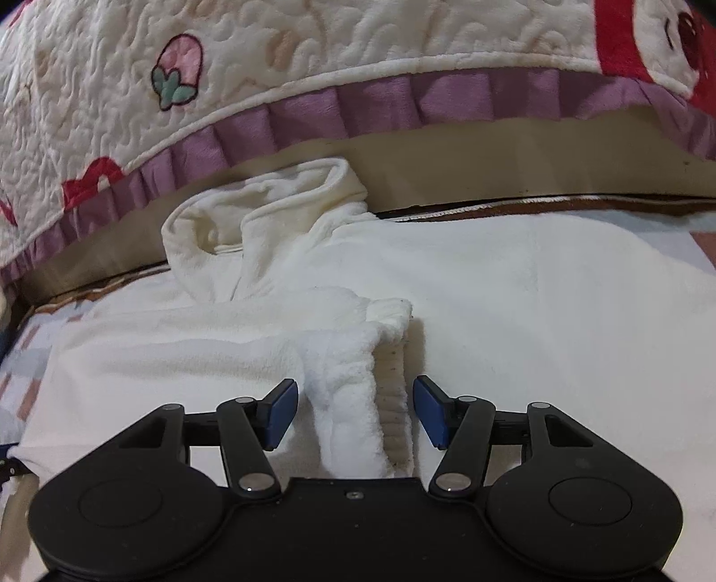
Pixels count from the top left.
Could you figure out which of the surface at (469, 447) and the purple frill near (358, 103) is farther away? Format: JSON
Answer:
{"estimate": "purple frill near (358, 103)"}
What is the depth value of the surface at (426, 570) in cm? Format: JSON
Answer:
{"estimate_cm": 3.7}
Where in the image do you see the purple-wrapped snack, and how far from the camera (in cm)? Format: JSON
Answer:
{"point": null, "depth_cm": null}
What's the depth to the surface at (558, 515) in cm? Format: JSON
Answer:
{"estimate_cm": 4.1}
